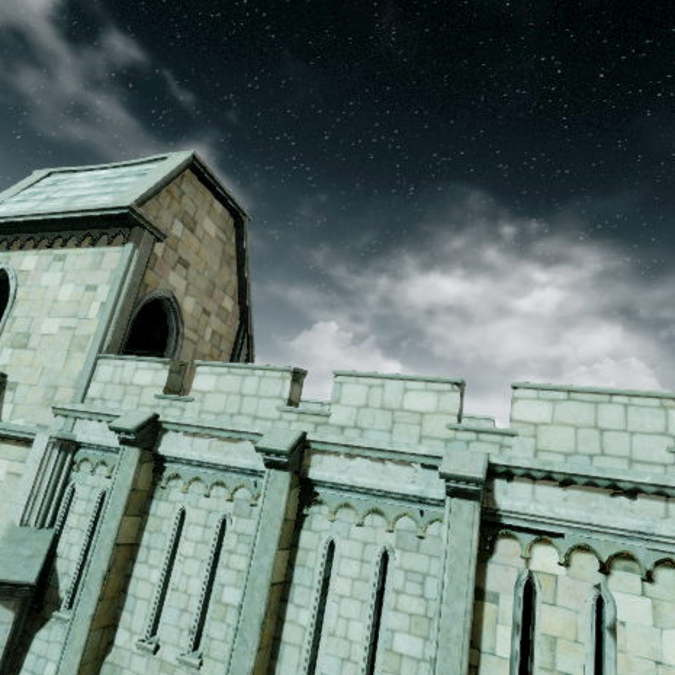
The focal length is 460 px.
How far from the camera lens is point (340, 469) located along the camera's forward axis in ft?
26.7

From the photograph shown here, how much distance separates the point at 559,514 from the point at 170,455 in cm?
723

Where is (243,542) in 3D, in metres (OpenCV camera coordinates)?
(-1.75, 3.82, 8.48)

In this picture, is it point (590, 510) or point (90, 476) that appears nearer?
point (590, 510)

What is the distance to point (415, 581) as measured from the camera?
23.7 ft

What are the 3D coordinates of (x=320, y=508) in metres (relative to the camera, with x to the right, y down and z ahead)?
(-0.31, 3.10, 8.21)

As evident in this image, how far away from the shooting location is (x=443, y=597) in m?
6.54

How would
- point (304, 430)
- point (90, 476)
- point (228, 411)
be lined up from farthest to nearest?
point (90, 476), point (228, 411), point (304, 430)

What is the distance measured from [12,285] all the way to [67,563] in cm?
800

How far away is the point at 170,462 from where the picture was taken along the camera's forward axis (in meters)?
9.58

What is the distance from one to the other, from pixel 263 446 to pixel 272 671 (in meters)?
3.70

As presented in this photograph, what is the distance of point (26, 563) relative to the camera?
917cm

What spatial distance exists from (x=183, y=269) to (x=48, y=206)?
3.83 m

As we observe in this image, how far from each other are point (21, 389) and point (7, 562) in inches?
170

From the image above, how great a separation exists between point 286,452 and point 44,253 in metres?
10.2

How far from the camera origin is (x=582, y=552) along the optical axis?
6.63 metres

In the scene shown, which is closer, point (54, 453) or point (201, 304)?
point (54, 453)

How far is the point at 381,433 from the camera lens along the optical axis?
319 inches

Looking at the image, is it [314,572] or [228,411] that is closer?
[314,572]

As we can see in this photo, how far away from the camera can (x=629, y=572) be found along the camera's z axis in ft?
20.8

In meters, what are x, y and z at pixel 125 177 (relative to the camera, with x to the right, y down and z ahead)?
(-6.11, -4.56, 13.86)

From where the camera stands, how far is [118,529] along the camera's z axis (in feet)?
29.1

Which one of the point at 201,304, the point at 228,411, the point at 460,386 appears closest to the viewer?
the point at 460,386
